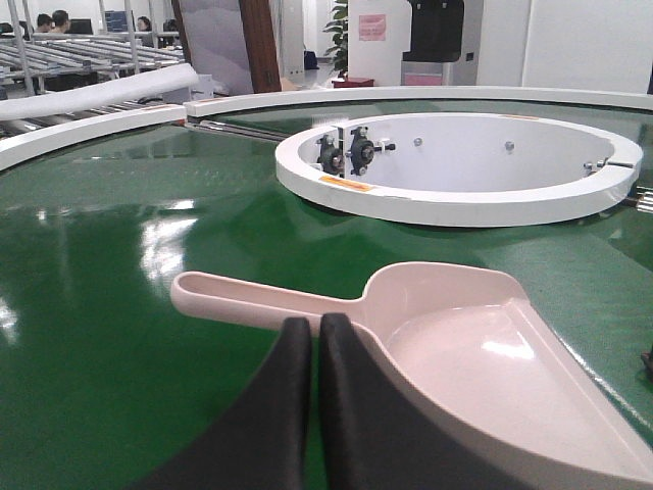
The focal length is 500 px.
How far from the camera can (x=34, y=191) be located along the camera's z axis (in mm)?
801

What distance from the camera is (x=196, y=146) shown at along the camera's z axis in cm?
107.0

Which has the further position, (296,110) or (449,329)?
(296,110)

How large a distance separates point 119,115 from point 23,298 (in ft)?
2.74

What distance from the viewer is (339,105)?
1620mm

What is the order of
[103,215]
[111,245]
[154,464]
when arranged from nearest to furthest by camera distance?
1. [154,464]
2. [111,245]
3. [103,215]

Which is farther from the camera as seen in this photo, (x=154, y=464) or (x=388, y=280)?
(x=388, y=280)

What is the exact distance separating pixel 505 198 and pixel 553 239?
0.07m

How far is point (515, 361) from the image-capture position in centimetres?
37.4

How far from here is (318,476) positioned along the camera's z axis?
0.29m

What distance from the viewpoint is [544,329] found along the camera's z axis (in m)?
0.41

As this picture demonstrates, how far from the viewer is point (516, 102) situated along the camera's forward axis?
5.071ft

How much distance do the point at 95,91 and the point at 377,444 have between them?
178.7cm

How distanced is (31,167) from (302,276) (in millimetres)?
672

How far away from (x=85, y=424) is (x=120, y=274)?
21.9 cm

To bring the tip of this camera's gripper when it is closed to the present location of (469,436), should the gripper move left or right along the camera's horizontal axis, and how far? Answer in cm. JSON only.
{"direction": "right", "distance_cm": 7.8}

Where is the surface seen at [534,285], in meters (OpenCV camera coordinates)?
(0.213, 0.060, 0.484)

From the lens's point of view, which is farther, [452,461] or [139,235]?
[139,235]

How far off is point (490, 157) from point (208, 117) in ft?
2.46

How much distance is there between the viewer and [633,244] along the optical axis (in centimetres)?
56.7

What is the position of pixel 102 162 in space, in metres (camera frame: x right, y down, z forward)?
(-0.395, -0.114, 0.956)

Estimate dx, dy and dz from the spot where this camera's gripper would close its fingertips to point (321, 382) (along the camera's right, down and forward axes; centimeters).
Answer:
(0.2, 0.3, -1.6)

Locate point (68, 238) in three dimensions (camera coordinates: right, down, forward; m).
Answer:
(-0.298, 0.019, 0.621)

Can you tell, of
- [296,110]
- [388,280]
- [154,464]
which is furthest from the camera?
[296,110]

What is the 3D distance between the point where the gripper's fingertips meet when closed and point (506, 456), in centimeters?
17.6

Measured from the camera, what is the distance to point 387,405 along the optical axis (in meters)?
0.08

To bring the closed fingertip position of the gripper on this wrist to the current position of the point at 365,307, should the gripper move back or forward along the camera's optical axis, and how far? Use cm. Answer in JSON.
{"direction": "forward", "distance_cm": 21.6}
